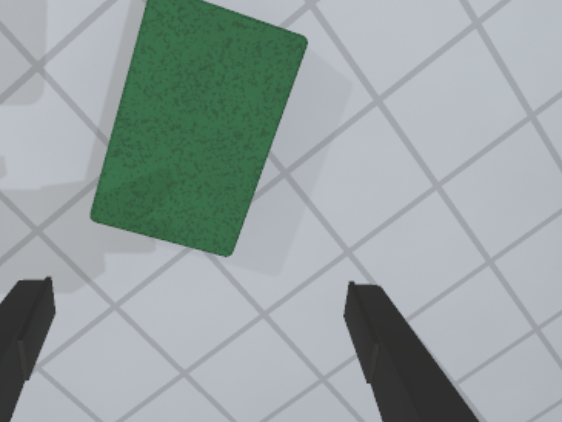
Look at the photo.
State how much farther from the camera the surface at (228, 262) is than the surface at (43, 20). I need it in cm. 4.7 cm
Compute the depth of the surface at (225, 70) in camera coordinates. I need it in cm. 19.2 cm
Given the surface at (495, 194) and the sponge at (194, 122), return the one closer to the camera. the sponge at (194, 122)
What's the depth of the surface at (196, 336) in this frame? I need it in cm. 25.4 cm
the depth at the surface at (485, 382)? I need it in cm. 29.2 cm
Give me the depth of the surface at (436, 123). I need it in cm. 24.0 cm
Judging from the image, how far is the sponge at (194, 122) from the surface at (495, 194)? I need it in cm. 14.0 cm
